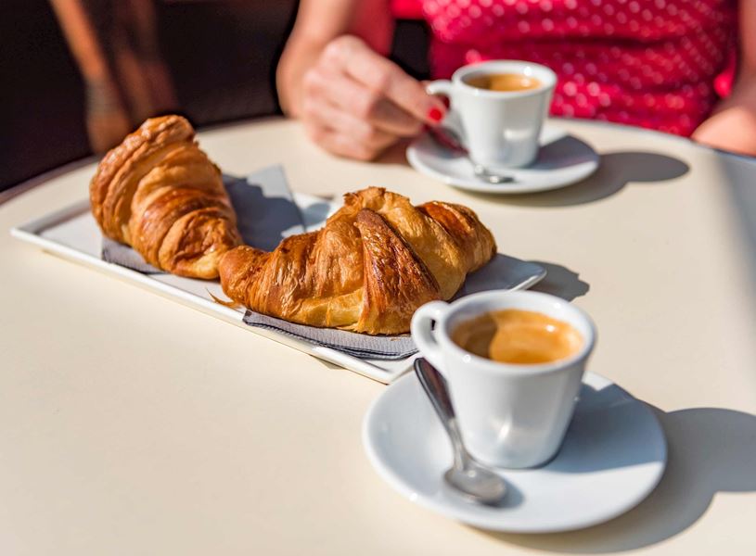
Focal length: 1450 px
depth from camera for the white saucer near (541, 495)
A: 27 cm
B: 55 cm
B
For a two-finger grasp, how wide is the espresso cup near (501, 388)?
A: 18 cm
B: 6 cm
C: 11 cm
B
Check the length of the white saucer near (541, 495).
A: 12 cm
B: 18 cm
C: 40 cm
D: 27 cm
A
